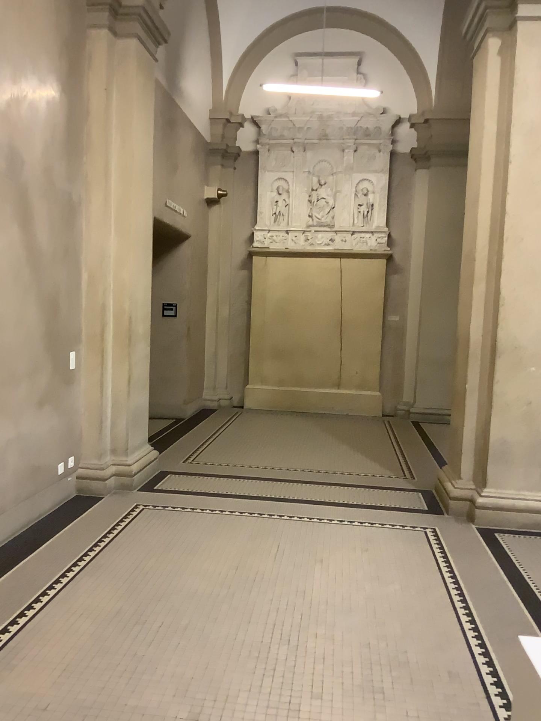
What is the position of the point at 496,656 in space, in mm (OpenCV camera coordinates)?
(1065, 1428, 2816)

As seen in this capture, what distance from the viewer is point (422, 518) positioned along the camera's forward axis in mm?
4730

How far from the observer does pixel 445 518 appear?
15.6 ft

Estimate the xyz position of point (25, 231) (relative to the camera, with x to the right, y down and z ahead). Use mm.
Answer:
(-1685, -840, 4137)

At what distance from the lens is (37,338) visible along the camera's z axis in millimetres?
4406

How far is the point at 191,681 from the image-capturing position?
260 cm

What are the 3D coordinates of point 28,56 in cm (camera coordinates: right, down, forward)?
(-164, -201, 406)

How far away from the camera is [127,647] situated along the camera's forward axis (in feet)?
9.30

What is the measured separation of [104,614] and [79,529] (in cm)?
120

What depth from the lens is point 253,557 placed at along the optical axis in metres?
3.91

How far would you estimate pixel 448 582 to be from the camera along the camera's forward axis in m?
3.63

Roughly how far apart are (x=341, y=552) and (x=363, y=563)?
0.21 m

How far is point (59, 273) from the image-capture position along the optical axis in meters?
4.89

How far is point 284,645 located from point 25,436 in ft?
7.93

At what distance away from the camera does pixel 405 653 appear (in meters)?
2.88

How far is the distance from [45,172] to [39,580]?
2873mm
